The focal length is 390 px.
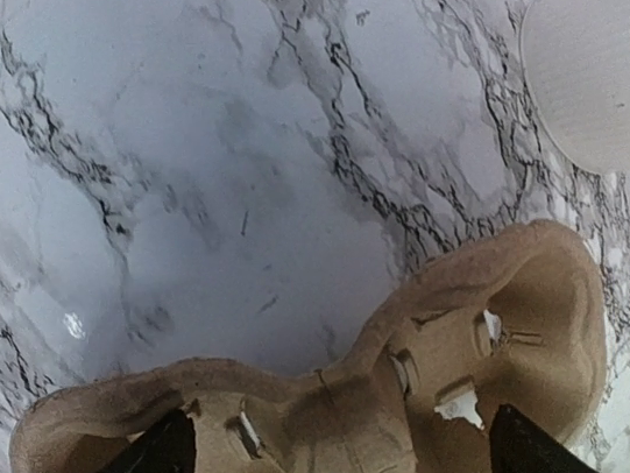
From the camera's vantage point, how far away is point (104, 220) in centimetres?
12.5

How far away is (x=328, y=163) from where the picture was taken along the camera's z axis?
141 mm

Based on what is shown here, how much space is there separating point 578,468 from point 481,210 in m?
0.12

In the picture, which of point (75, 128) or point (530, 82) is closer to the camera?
point (75, 128)

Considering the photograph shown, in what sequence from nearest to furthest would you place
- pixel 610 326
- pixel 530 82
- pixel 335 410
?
pixel 335 410 < pixel 530 82 < pixel 610 326

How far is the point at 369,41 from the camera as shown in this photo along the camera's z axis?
0.14 metres

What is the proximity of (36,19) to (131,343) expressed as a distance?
0.13 meters

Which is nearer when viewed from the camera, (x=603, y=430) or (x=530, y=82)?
(x=530, y=82)

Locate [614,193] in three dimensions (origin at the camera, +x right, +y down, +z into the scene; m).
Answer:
(0.166, -0.023, 0.174)

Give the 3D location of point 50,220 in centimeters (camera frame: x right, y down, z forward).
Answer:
(-9.6, -0.5, 12.1)

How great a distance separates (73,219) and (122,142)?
33mm

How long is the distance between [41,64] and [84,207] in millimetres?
60

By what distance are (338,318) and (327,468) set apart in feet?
0.19

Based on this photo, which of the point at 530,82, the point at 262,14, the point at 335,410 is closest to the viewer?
the point at 335,410

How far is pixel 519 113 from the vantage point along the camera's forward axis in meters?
0.16

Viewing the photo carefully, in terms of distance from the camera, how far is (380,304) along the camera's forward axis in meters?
0.15

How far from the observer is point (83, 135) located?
0.12 meters

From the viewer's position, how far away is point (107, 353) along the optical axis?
12.8 centimetres

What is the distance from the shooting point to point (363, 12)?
13.9 centimetres

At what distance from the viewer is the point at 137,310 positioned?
0.425 feet

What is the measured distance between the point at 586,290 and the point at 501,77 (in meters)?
0.10

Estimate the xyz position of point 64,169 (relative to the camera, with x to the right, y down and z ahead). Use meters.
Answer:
(-0.090, -0.023, 0.121)
